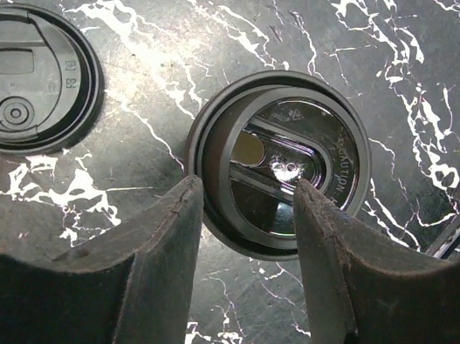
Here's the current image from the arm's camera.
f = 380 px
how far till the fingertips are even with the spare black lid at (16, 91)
Approximately 2.7 inches

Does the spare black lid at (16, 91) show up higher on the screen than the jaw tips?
Yes

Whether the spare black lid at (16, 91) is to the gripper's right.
No

